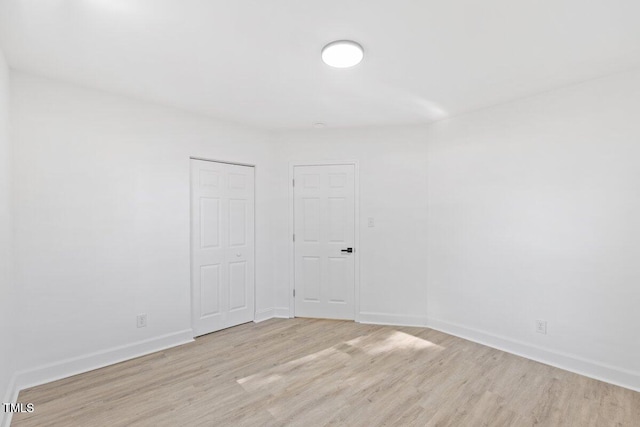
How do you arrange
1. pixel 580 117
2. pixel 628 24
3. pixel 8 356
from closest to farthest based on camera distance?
pixel 628 24
pixel 8 356
pixel 580 117

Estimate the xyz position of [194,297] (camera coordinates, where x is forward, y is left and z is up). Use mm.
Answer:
(3480, 1409, -943)

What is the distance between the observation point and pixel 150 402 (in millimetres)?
2271

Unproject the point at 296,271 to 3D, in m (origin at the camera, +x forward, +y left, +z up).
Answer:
(4.20, 0.32, -0.78)

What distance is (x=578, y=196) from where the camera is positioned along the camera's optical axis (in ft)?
8.95

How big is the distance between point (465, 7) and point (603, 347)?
2.88m

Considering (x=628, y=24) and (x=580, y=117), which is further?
(x=580, y=117)

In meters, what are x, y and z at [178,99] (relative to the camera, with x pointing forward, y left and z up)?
(3.04, 1.39, 1.12)

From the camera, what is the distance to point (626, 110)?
98.7 inches

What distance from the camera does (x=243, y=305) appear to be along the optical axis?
3932 millimetres

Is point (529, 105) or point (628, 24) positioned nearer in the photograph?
point (628, 24)

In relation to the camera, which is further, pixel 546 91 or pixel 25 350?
pixel 546 91

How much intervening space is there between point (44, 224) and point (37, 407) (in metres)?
1.35

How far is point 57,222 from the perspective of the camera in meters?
2.59

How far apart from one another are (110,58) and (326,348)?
10.2ft

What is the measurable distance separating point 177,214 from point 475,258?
329cm

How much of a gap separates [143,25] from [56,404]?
8.75ft

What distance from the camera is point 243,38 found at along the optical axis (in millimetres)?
2020

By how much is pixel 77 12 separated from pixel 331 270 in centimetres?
339

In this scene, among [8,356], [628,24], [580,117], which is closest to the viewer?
[628,24]

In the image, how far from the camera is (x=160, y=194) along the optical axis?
3.18 meters

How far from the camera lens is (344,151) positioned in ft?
13.3

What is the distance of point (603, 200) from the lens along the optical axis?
8.52ft
